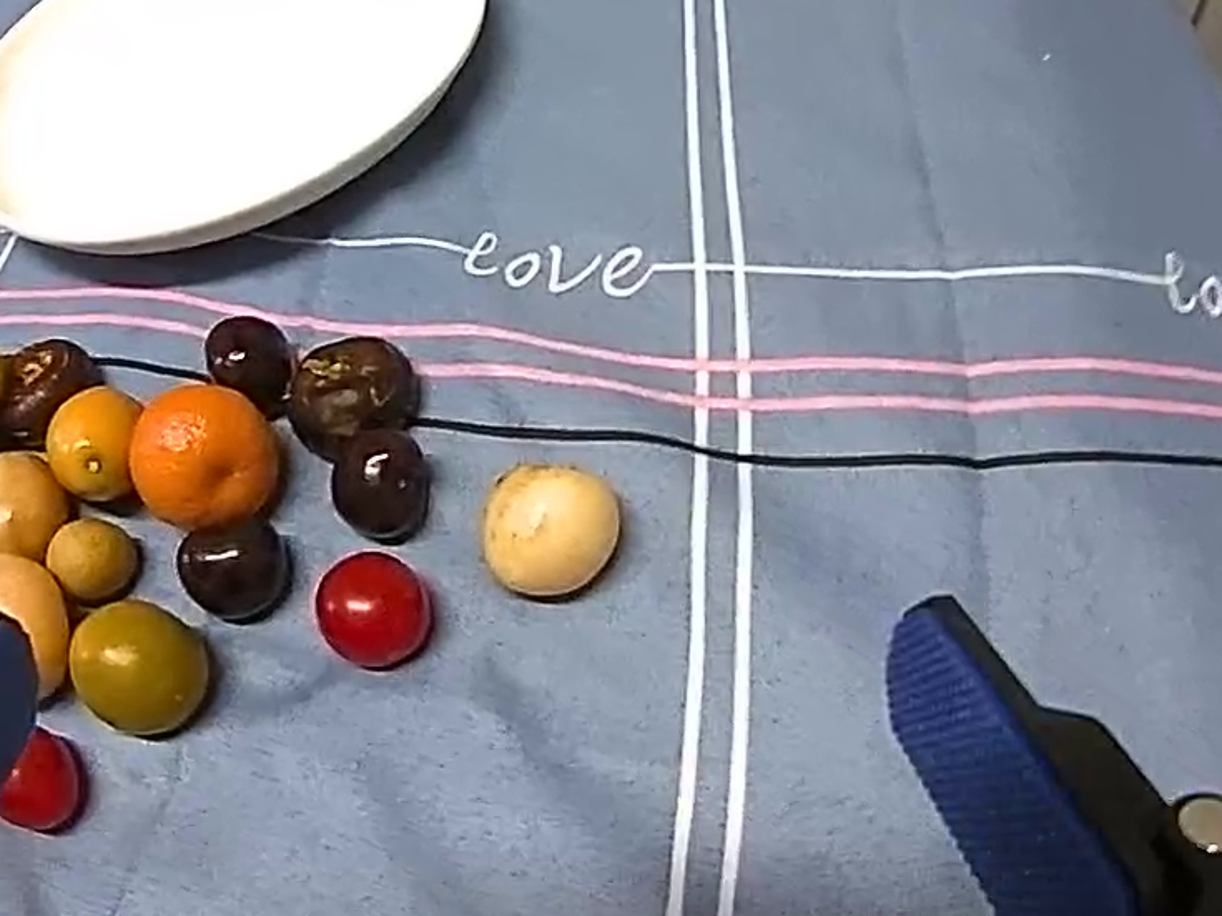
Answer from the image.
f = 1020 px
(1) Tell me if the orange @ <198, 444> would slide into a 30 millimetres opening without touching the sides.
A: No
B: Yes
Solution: A
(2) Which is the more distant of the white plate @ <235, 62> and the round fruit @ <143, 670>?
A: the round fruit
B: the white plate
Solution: B
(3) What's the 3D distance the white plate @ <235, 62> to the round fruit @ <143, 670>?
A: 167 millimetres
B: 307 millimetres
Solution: B
